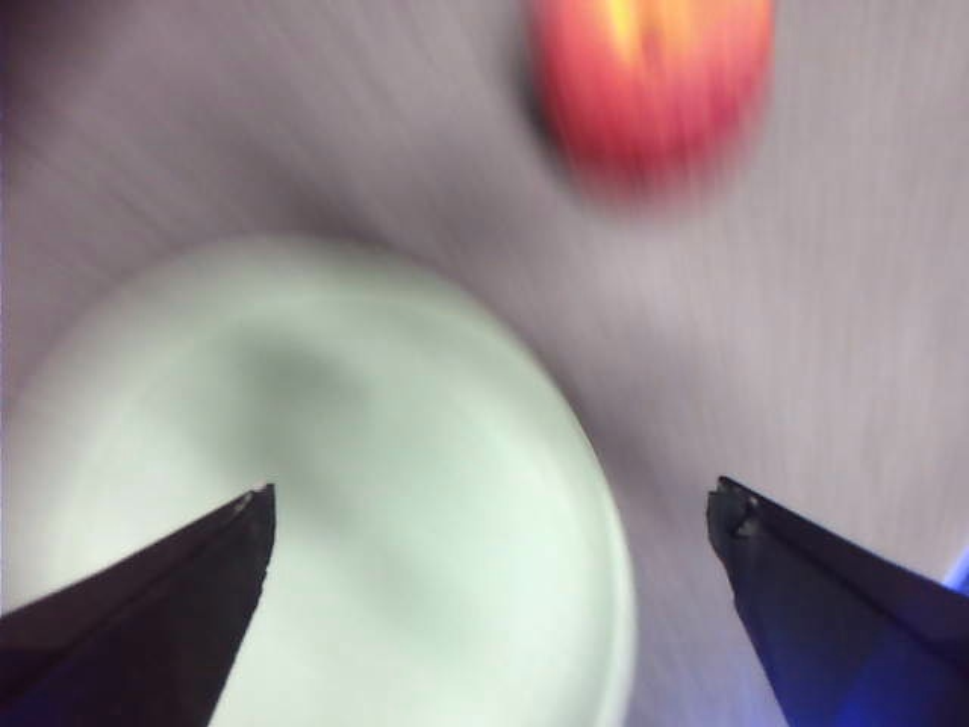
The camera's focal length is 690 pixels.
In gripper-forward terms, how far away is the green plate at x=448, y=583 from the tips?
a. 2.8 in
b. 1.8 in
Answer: a
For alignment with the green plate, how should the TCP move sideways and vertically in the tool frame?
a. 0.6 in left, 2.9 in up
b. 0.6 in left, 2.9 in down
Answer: b
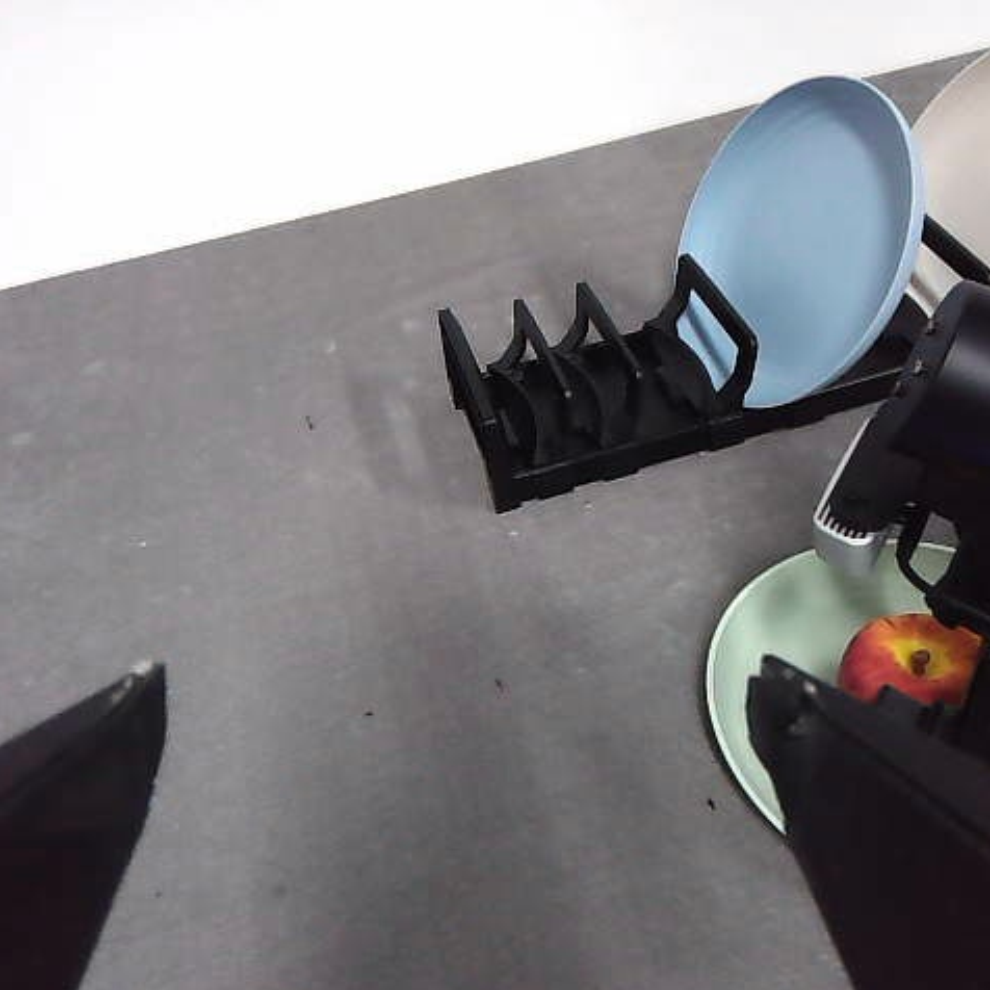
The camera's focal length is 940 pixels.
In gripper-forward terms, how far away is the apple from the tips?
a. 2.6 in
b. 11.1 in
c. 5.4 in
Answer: b
